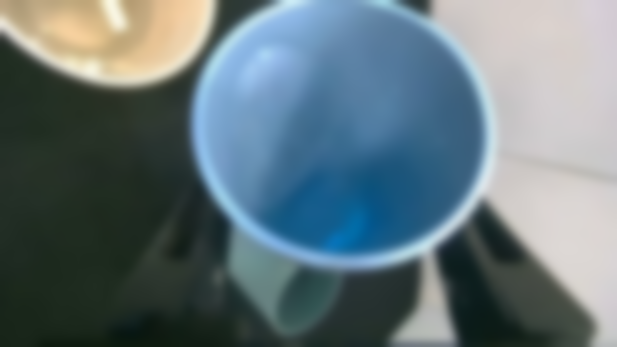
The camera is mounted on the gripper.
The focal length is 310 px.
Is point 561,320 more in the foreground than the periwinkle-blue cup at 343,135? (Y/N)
Y

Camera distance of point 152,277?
around 70 millimetres

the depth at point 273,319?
around 227 millimetres

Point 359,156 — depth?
around 135 millimetres

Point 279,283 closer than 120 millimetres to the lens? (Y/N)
N

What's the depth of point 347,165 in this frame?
around 139 millimetres

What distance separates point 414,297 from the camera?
around 674 millimetres

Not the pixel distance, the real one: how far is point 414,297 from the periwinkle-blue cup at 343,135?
around 646 millimetres

